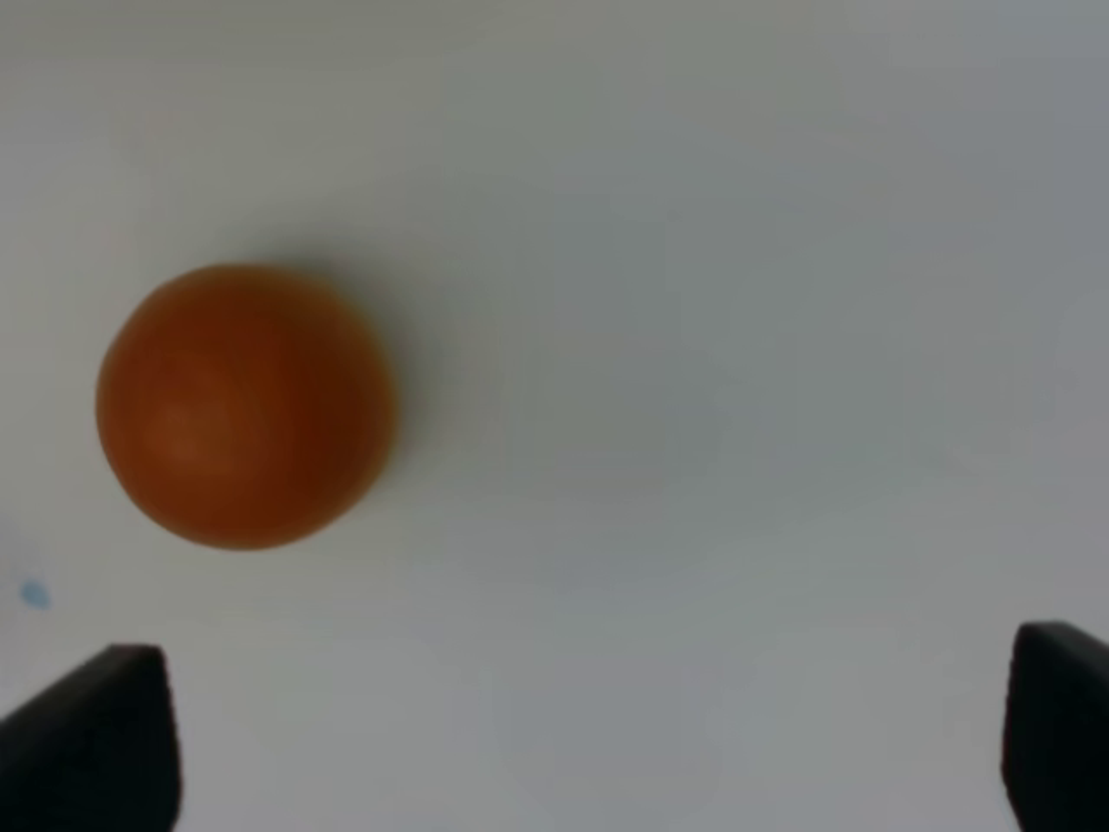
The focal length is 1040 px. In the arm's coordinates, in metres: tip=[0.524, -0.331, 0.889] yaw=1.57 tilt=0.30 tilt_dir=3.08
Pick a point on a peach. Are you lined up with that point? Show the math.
Peach: pixel (243, 404)
Where the gripper would land: (556, 484)
Gap right in the picture ~ -0.068 m
Gap up in the picture ~ 0.026 m
Picture right, in the arm's axes = (cos(yaw), sin(yaw)) = (cos(1.57), sin(1.57)) = (0.001, 1.000)
Picture up, in the arm's axes = (-sin(yaw), cos(yaw)) = (-1.000, 0.001)
Move = gap right * picture right + gap up * picture up = -0.068 * (0.001, 1.000) + 0.026 * (-1.000, 0.001) = (-0.026, -0.068) m
Goal = tip + move = (0.524, -0.331) + (-0.026, -0.068) = (0.498, -0.399) m
Distance to move = sqrt((-0.026)**2 + (-0.068)**2) = 0.073 m
Lined up (within 0.02 m)? 0.073 >= 0.02, so no
